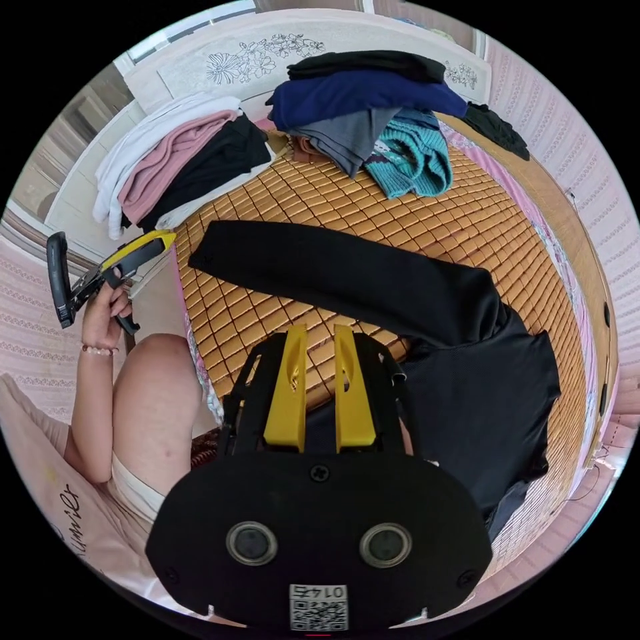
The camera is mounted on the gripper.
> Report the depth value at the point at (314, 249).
Around 25.3cm.
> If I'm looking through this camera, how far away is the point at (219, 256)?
Around 26.7cm.
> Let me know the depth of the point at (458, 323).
Around 21.1cm.
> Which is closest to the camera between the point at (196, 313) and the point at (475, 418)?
The point at (475, 418).
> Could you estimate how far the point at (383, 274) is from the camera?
Around 23.6cm.
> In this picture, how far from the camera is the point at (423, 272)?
Around 23.1cm.
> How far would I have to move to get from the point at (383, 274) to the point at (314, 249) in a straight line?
Around 10.3cm.
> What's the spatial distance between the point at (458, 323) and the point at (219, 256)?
Around 37.0cm.
